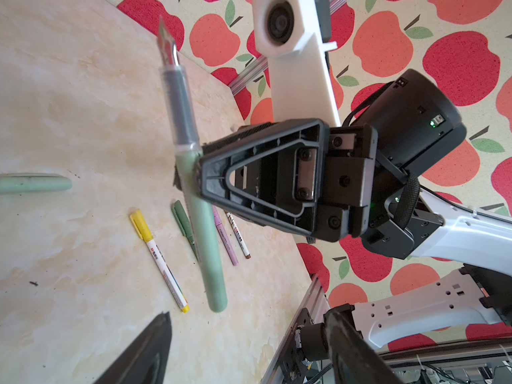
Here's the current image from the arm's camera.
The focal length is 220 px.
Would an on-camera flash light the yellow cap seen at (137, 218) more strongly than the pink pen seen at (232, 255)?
yes
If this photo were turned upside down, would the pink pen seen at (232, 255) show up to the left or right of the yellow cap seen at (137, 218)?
left
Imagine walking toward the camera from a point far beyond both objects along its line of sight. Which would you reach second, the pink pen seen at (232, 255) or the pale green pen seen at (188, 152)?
the pale green pen
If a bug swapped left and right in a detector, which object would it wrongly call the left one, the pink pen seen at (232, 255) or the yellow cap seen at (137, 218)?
the pink pen
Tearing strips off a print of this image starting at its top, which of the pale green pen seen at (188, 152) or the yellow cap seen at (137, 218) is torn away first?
the pale green pen
